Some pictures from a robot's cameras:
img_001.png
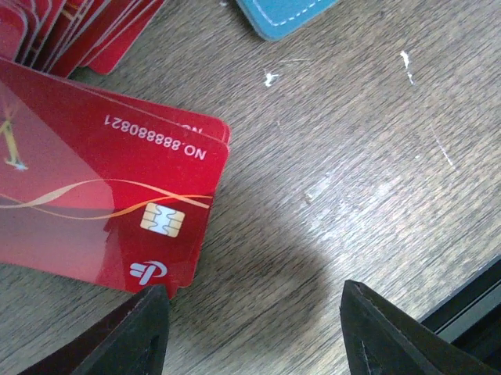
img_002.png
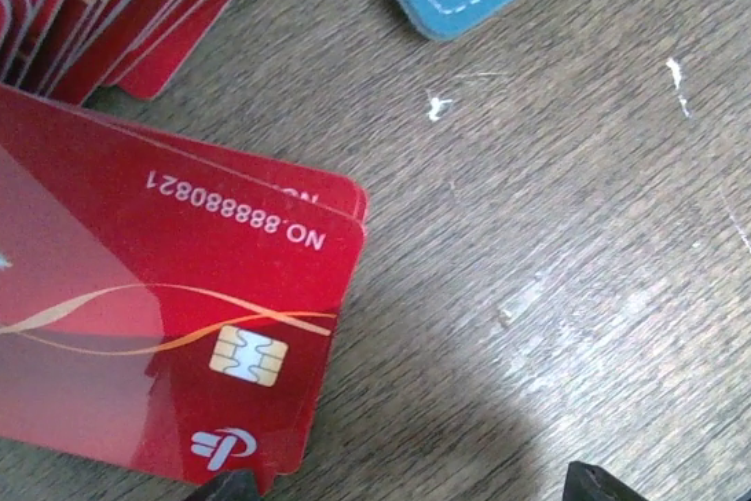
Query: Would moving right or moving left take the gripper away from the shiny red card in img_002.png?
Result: Right
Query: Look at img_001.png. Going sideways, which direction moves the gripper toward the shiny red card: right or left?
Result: Left
